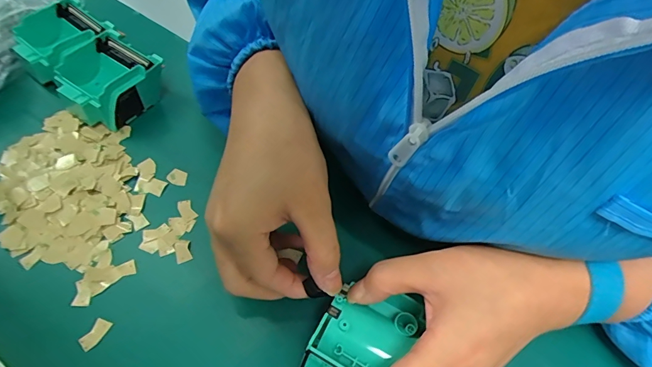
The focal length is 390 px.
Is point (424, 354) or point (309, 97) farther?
point (309, 97)

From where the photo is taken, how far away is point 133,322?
27.2cm

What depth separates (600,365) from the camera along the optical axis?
275 millimetres

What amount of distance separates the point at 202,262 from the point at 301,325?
8.9 centimetres

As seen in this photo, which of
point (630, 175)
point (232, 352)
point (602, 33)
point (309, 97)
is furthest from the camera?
point (232, 352)

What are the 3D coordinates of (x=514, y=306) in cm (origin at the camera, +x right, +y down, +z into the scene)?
(10.2, 6.7, 21.0)

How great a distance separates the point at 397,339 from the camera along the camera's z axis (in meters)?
0.242

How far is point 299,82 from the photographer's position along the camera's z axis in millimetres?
235

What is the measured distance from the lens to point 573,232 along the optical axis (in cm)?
19.3

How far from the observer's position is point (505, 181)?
19.6 centimetres

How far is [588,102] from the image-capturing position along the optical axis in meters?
0.165

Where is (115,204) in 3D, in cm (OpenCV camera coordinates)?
(-16.8, 1.7, 30.9)

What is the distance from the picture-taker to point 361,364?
23.1 cm

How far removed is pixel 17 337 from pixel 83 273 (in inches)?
2.07

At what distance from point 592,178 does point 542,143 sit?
0.026 m

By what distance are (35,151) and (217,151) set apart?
0.491 feet

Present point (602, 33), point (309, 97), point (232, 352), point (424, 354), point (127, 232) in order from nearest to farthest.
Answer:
point (602, 33), point (424, 354), point (309, 97), point (232, 352), point (127, 232)

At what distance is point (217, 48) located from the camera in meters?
0.266

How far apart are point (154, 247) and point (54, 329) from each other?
0.080 meters

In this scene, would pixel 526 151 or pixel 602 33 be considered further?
pixel 526 151

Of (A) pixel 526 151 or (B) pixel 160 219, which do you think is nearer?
(A) pixel 526 151

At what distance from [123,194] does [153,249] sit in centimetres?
5.7

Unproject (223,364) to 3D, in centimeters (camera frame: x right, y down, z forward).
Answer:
(-7.2, 12.6, 27.0)
